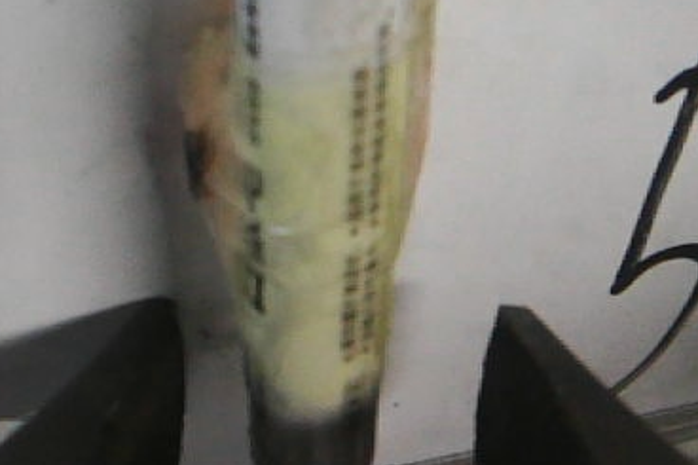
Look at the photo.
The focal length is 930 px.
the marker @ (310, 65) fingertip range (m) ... 0.049
